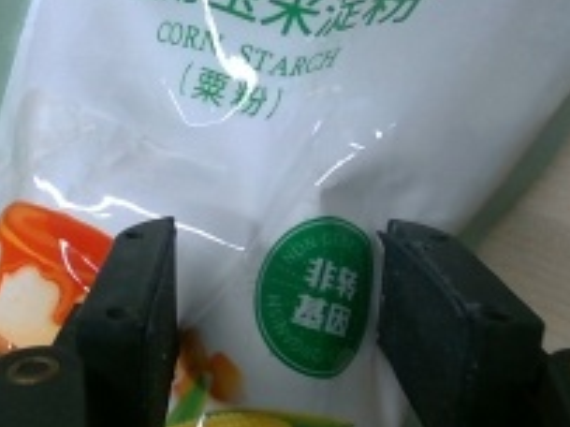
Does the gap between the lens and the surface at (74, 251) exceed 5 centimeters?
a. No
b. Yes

b

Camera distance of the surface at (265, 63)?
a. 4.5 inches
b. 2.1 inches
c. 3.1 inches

a

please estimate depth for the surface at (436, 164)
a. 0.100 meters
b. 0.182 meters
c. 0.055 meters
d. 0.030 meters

a

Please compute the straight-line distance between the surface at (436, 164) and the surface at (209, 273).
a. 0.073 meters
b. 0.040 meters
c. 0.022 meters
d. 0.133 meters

b

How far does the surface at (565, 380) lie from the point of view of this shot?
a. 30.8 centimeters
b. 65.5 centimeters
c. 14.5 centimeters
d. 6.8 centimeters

d

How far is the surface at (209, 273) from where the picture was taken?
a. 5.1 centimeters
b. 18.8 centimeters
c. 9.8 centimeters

c

